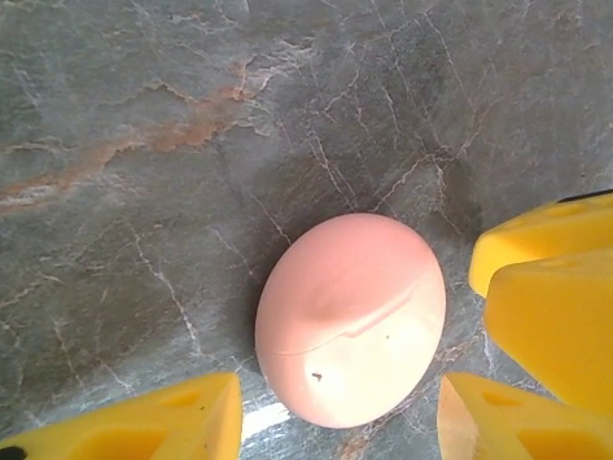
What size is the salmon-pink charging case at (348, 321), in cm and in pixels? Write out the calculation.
Real span ≈ 4.7 cm
Edge pixels: (301, 416), (398, 222)
Span in pixels = sqrt((398 - 301)^2 + (416 - 222)^2) = 217 px
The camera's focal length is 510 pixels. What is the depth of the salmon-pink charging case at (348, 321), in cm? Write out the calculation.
Depth = focal length * real span / span in pixels = 510 * 4.7 / 217 = 11.0 cm
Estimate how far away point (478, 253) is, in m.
0.137
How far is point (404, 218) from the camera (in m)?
0.140
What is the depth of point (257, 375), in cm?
11.9
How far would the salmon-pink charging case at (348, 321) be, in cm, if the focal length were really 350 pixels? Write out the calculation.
Depth = focal length * real span / span in pixels = 350 * 4.7 / 217 = 7.6 cm
